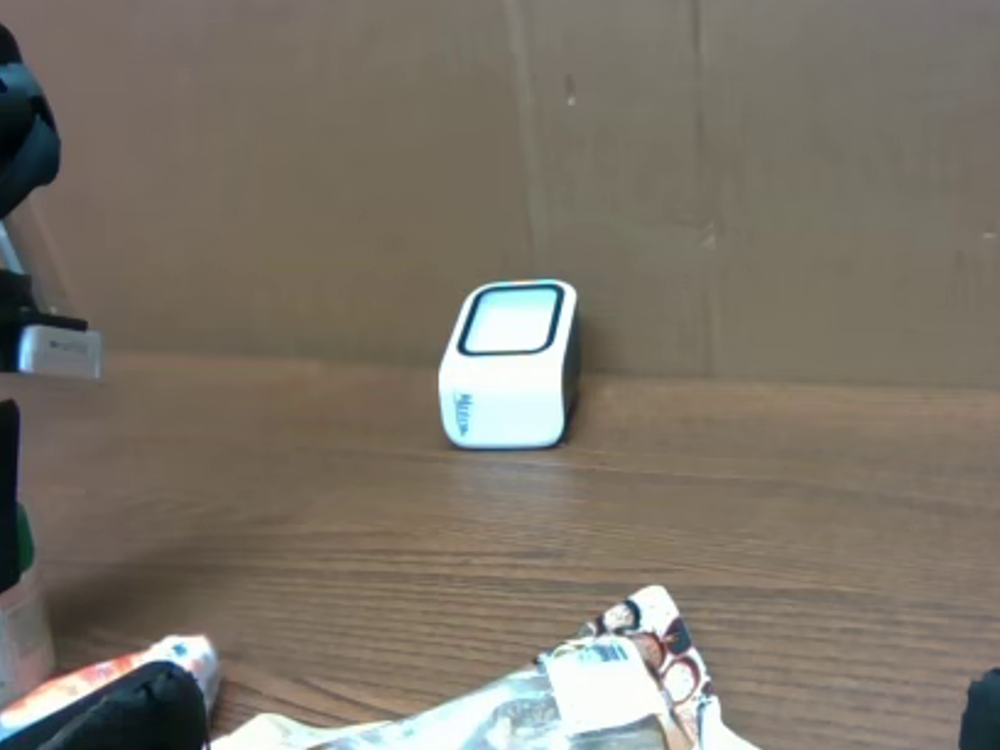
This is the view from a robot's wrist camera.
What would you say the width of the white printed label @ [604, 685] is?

Something like 3.8 centimeters.

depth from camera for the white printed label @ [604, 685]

Its depth is about 30.9 centimeters.

